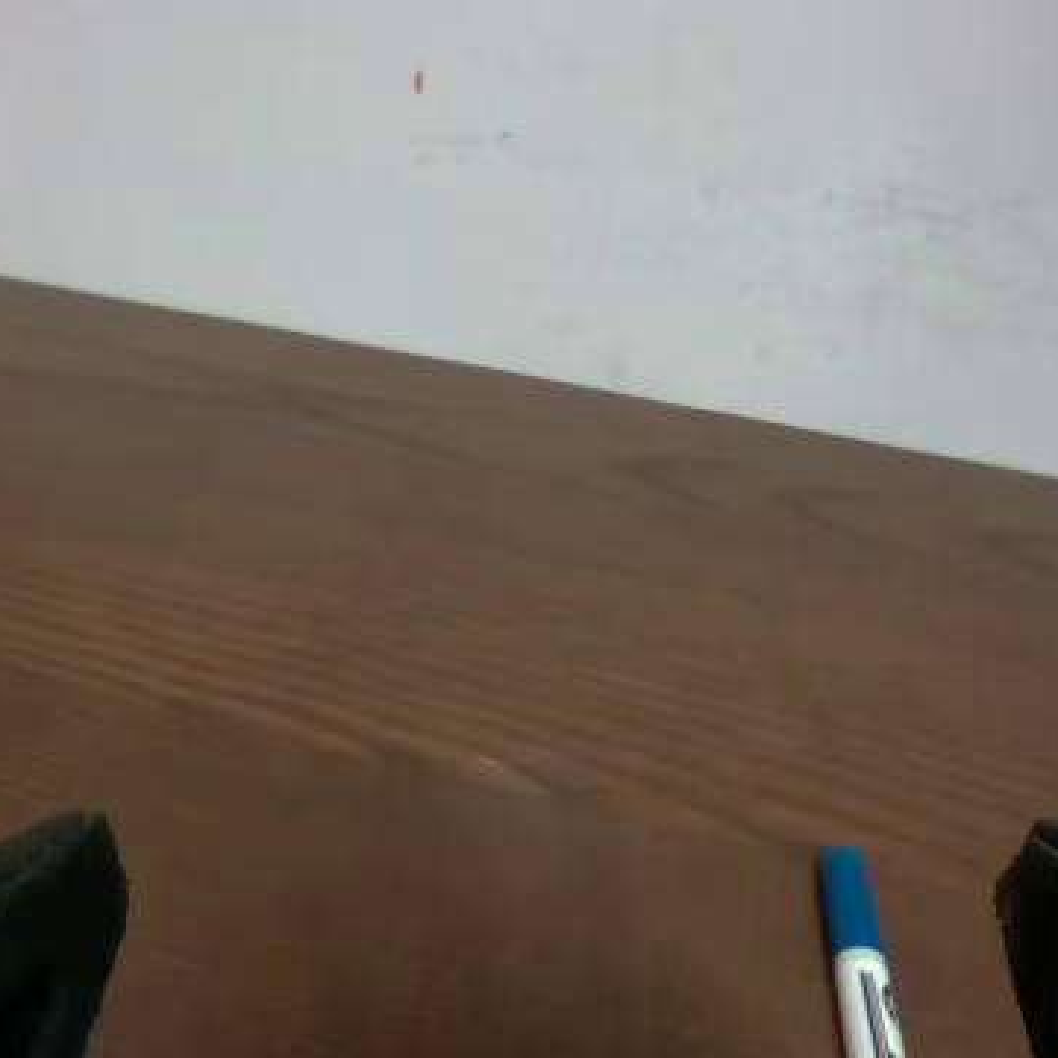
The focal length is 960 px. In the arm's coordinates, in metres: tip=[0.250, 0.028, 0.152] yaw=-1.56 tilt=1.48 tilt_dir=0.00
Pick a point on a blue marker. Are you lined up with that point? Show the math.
Blue marker: pixel (865, 1000)
Spot straight below the gripper: below the image
Error right in the image ≈ 0.105 m
Error up in the image ≈ 0.090 m
Image right, in the arm's axes = (cos(yaw), sin(yaw)) = (cos(-1.56), sin(-1.56)) = (0.011, -1.000)
Image up, in the arm's axes = (-sin(yaw), cos(yaw)) = (1.000, 0.011)
Move = error right * image right + error up * image up = 0.105 * (0.011, -1.000) + 0.090 * (1.000, 0.011) = (0.091, -0.104) m
New position = tip + move = (0.250, 0.028) + (0.091, -0.104) = (0.341, -0.076) m
Distance to move = sqrt(0.091^2 + (-0.104)^2) = 0.138 m
Lined up (within 0.02 m)? 0.138 >= 0.02, so no
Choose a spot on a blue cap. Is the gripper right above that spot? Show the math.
Blue cap: pixel (853, 930)
Spot straight below the gripper: below the image
Error right in the image ≈ 0.107 m
Error up in the image ≈ 0.113 m
Image right, in the arm's axes = (cos(yaw), sin(yaw)) = (cos(-1.56), sin(-1.56)) = (0.011, -1.000)
Image up, in the arm's axes = (-sin(yaw), cos(yaw)) = (1.000, 0.011)
Move = error right * image right + error up * image up = 0.107 * (0.011, -1.000) + 0.113 * (1.000, 0.011) = (0.114, -0.106) m
New position = tip + move = (0.250, 0.028) + (0.114, -0.106) = (0.364, -0.078) m
Distance to move = sqrt(0.114^2 + (-0.106)^2) = 0.156 m
Lined up (within 0.02 m)? 0.156 >= 0.02, so no
